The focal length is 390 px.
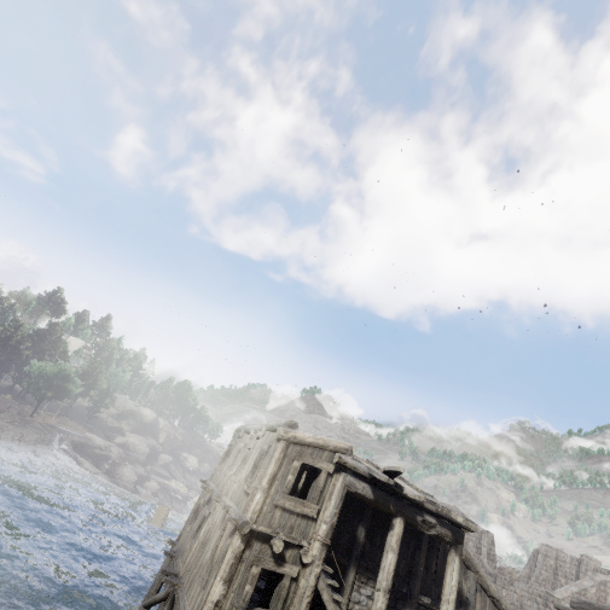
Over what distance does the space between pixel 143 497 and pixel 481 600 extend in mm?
52958

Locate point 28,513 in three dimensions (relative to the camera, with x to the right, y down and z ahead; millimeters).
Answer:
(-20600, 15606, 29007)

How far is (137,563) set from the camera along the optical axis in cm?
2866

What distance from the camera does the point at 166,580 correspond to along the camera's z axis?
12.8 m

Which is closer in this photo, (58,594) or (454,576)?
(454,576)

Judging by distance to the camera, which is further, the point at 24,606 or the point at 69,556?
the point at 69,556

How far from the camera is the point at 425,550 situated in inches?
556

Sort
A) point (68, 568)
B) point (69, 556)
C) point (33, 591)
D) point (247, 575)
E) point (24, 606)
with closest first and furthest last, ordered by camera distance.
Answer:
1. point (247, 575)
2. point (24, 606)
3. point (33, 591)
4. point (68, 568)
5. point (69, 556)

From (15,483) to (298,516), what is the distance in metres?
35.5

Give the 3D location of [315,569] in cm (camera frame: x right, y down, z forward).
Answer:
(30, 730, 1074)

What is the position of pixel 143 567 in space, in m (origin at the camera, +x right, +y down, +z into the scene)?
(-11.79, 19.13, 28.40)

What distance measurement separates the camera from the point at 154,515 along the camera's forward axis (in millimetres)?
43727

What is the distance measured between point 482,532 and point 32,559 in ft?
133

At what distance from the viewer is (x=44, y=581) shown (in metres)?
20.5

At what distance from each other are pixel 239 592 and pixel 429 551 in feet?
25.0

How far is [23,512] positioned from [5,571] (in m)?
10.9

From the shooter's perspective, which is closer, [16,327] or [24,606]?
[24,606]

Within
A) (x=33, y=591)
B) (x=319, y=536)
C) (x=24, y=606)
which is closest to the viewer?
(x=319, y=536)

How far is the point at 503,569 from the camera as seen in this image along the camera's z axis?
36.9 meters

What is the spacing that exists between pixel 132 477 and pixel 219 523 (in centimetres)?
6213

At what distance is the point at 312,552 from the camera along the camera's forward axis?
10915mm

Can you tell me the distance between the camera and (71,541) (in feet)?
90.8

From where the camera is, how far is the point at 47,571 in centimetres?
2161
